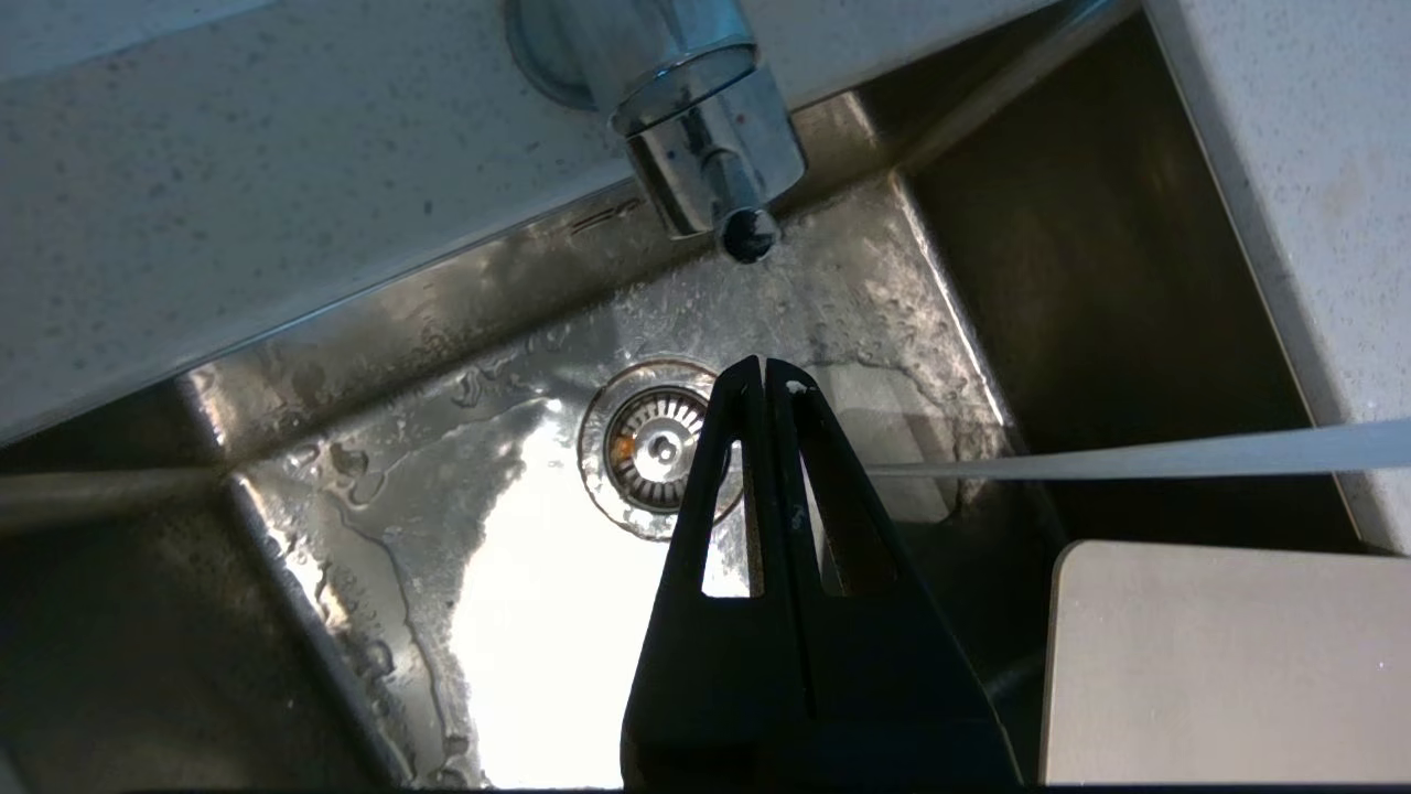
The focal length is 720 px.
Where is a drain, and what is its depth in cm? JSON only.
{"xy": [644, 420], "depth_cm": 44.6}
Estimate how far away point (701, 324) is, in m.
0.457
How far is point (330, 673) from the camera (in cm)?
38.7
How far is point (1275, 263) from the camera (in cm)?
32.0
